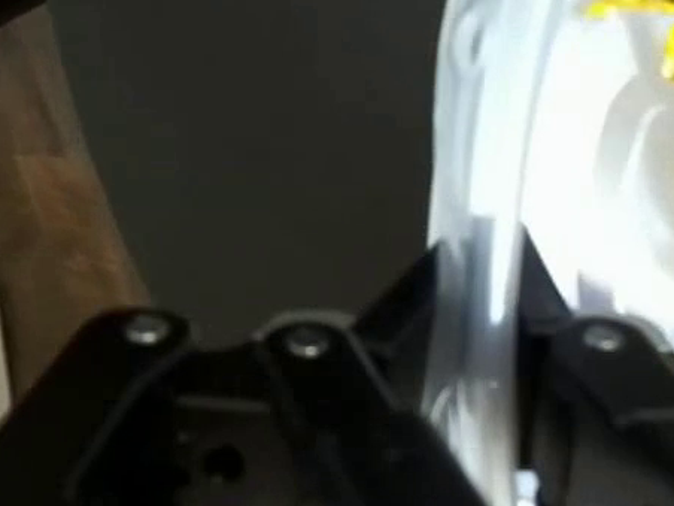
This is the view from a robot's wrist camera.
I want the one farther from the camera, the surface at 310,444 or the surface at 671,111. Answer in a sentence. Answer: Out of the surface at 310,444 and the surface at 671,111, the one further from the camera is the surface at 671,111.
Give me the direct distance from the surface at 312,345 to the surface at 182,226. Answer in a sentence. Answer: As the crow flies, the surface at 312,345 to the surface at 182,226 is 41.5 cm.
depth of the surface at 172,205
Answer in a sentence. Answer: Relative to the camera, the surface at 172,205 sits at a depth of 52.8 cm.
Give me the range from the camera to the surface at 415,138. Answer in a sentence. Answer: The distance from the camera to the surface at 415,138 comes out to 44.1 cm.
